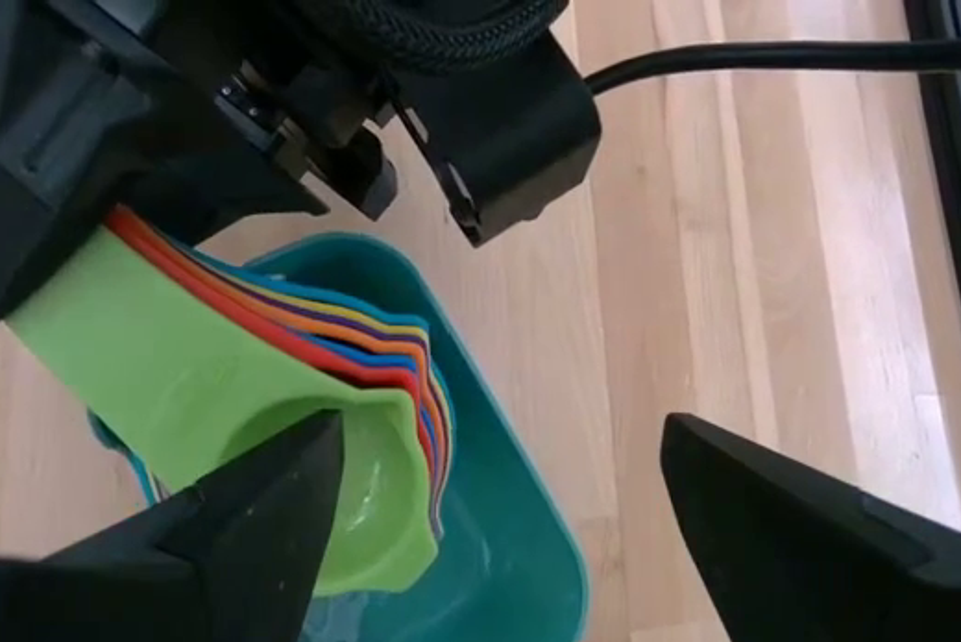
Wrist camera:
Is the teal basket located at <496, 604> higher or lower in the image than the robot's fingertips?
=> lower
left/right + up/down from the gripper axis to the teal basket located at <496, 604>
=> 7 millimetres to the right / 120 millimetres down
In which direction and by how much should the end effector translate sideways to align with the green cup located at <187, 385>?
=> 69 millimetres to the left
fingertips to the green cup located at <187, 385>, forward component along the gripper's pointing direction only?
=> 23 millimetres
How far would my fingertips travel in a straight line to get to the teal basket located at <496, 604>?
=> 144 millimetres
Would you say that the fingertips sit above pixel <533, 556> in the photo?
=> yes
